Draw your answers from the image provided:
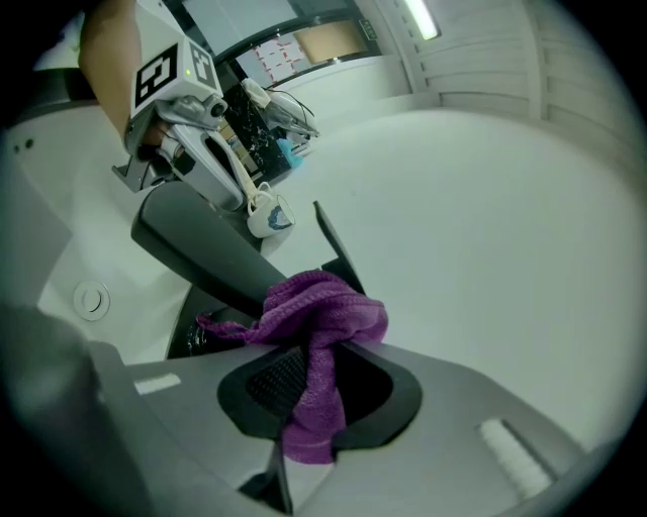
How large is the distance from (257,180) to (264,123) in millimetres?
298

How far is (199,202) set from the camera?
0.07 meters

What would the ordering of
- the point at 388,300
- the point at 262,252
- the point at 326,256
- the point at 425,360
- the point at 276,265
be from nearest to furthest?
the point at 425,360
the point at 388,300
the point at 326,256
the point at 276,265
the point at 262,252

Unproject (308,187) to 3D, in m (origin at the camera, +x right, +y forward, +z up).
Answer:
(-0.054, 0.490, 0.239)

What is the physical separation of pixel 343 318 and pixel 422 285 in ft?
0.38

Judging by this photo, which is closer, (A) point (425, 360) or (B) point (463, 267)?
(A) point (425, 360)

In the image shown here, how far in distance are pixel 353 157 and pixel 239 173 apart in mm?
545

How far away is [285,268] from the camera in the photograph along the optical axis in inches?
10.55

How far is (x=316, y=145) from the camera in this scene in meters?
1.06

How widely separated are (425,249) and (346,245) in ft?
0.38

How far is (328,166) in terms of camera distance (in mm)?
581

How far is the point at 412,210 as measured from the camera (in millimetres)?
233

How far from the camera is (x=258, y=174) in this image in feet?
2.60

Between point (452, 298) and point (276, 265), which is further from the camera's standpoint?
point (276, 265)

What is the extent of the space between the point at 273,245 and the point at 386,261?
244 millimetres

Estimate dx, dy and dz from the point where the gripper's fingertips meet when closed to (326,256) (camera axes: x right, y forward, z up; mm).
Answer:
(9, 138, 54)

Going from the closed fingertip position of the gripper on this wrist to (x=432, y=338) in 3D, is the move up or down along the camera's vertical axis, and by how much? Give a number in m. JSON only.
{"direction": "down", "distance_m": 0.024}

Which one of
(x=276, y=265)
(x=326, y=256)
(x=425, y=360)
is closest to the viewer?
(x=425, y=360)

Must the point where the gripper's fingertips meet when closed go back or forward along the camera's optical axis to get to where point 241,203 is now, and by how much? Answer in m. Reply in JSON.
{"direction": "forward", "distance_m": 0.033}

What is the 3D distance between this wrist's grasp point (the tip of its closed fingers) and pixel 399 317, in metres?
0.09

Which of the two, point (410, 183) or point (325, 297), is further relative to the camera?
point (410, 183)

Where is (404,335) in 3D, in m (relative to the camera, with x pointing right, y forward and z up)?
(0.078, 0.130, -0.077)

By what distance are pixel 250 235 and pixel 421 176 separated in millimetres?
413

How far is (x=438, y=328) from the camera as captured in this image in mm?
120

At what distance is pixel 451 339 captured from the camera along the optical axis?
0.11m

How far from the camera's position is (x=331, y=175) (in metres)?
0.49

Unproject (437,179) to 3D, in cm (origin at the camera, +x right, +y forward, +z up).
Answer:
(23.9, 26.0, 16.7)
